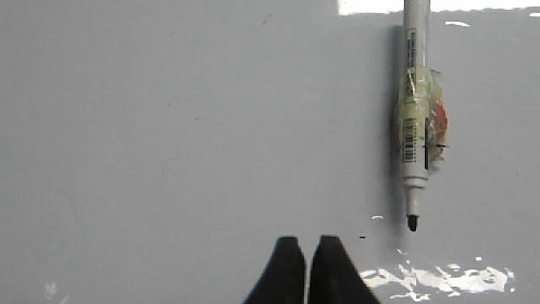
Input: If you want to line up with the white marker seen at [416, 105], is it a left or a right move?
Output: Right
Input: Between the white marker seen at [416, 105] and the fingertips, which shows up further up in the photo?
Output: The white marker seen at [416, 105]
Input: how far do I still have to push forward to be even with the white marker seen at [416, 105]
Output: Approximately 6.6 inches
